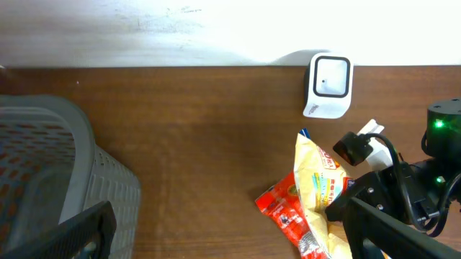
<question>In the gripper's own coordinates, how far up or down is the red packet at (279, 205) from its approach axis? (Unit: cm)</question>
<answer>down by 26.0 centimeters</answer>
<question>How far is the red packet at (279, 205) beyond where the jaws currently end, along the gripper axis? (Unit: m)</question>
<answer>0.273 meters</answer>
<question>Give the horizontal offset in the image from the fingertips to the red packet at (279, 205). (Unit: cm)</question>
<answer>right by 9.3 centimeters</answer>
